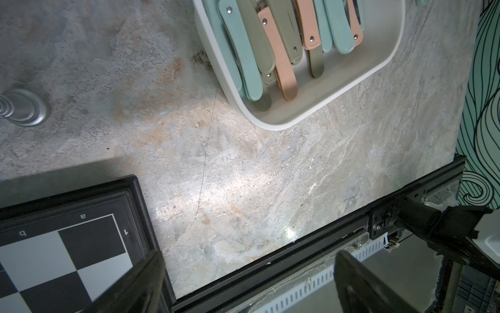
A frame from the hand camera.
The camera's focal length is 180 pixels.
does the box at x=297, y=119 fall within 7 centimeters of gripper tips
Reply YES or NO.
NO.
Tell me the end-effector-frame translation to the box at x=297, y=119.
Right by 5.3 centimeters, then up by 4.0 centimeters, then forward by 12.0 centimeters.
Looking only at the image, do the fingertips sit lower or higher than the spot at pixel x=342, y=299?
Higher.
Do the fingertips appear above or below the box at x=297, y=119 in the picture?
Below.
